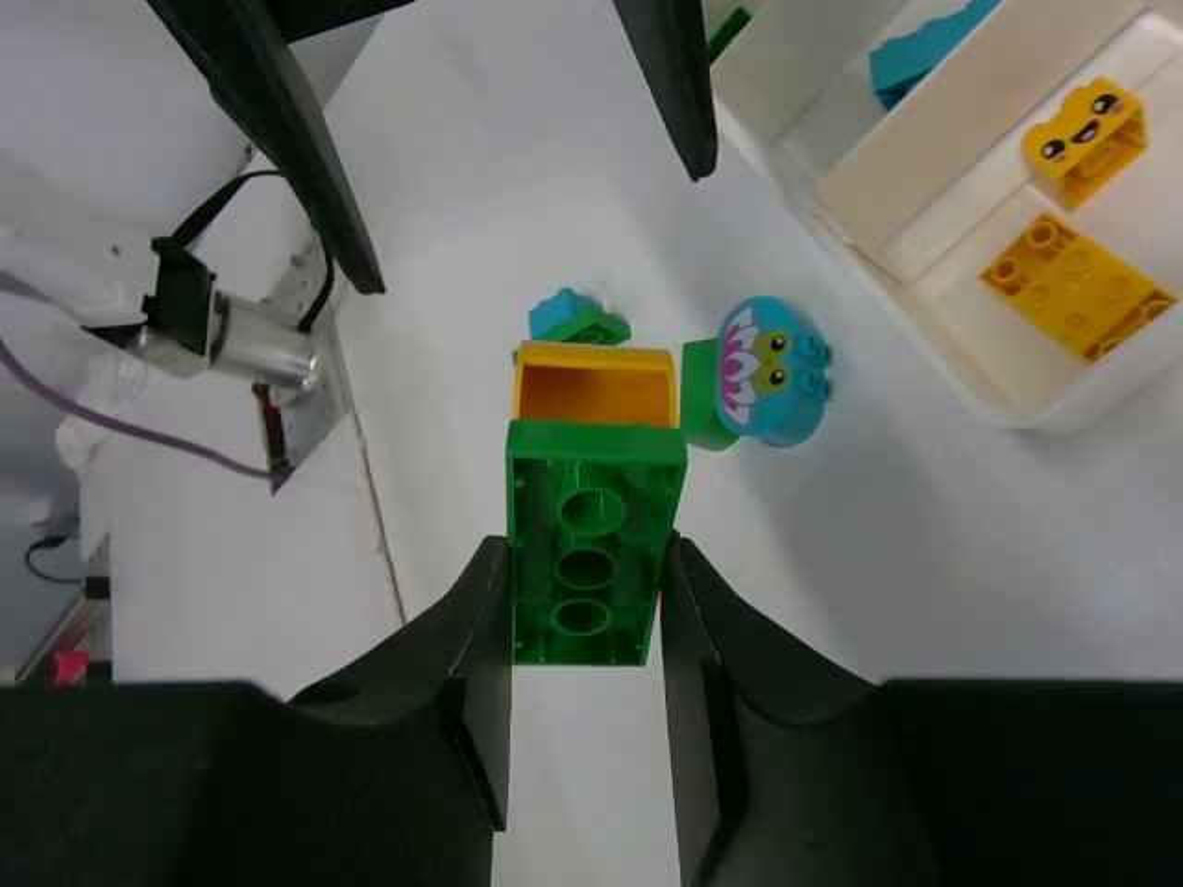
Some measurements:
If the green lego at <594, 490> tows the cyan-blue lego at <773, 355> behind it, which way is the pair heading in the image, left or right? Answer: Left
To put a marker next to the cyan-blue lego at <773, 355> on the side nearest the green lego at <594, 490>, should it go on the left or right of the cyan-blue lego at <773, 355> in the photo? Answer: Left
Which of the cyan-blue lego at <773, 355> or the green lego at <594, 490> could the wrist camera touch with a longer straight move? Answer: The cyan-blue lego
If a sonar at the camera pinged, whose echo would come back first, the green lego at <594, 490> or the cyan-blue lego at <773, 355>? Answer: The green lego
